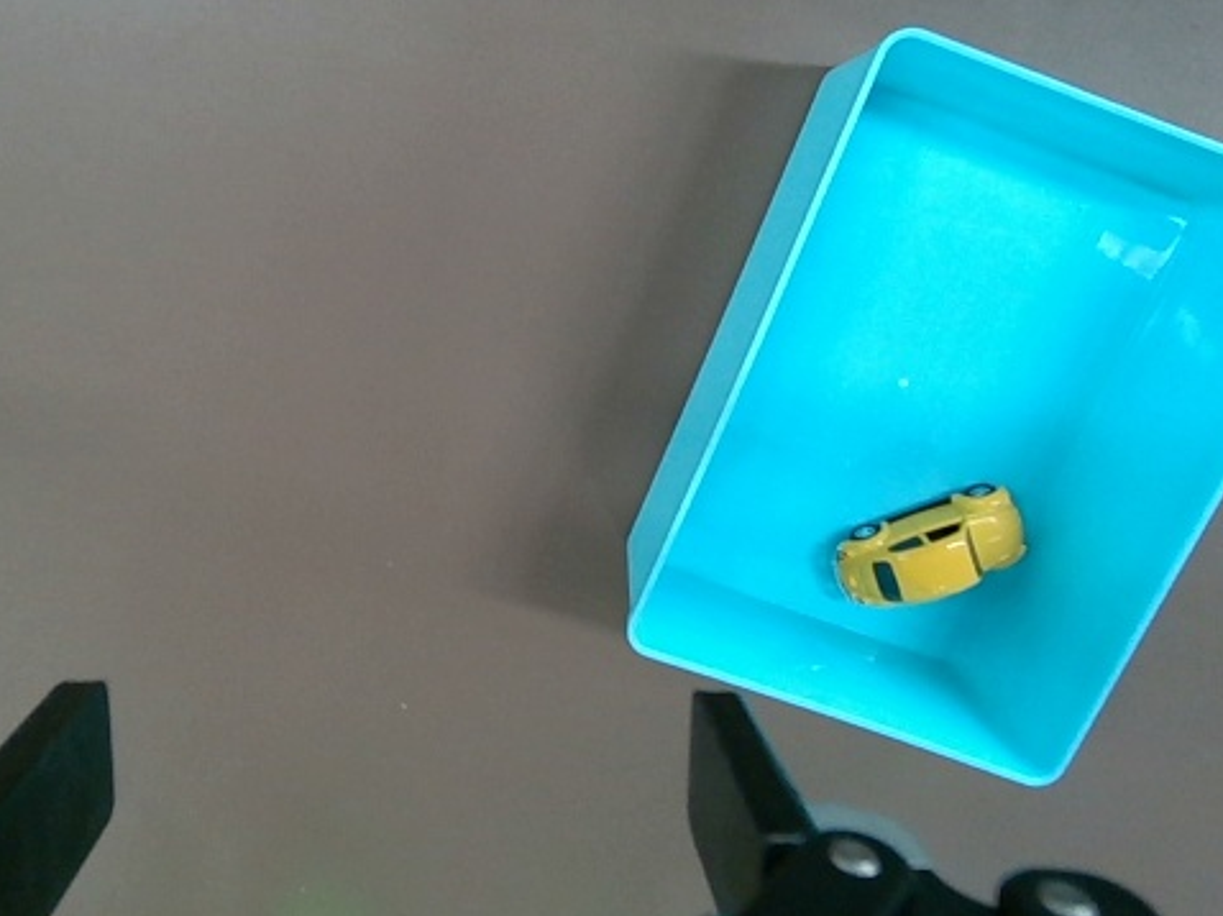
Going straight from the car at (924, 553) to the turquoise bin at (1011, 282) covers 16.0 cm.
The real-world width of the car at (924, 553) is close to 5.0 cm.
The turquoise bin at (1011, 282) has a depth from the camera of 55.2 cm.
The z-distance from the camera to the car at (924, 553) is 54.7 cm.
